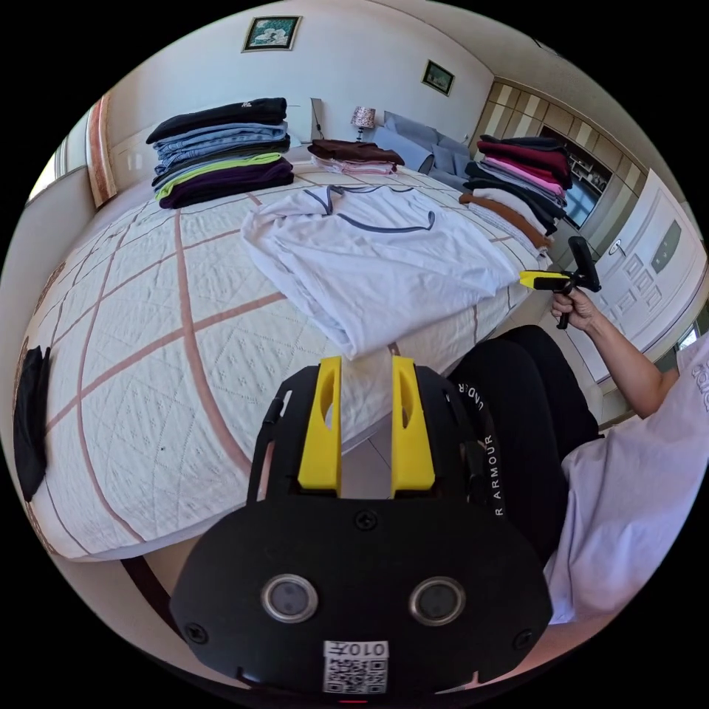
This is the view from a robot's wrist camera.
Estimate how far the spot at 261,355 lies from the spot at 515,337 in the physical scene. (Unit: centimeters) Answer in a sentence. The actual distance between the spot at 515,337 and the spot at 261,355 is close to 46.3cm.
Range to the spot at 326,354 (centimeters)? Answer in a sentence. The range from the camera to the spot at 326,354 is 20.5cm.
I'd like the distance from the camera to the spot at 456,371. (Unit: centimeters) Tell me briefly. The spot at 456,371 lies at roughly 35.5cm from the camera.
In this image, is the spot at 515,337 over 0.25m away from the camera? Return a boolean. True
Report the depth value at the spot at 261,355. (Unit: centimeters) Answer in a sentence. From where the picture was taken, the spot at 261,355 is about 18.6cm away.
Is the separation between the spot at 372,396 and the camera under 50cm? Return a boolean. True
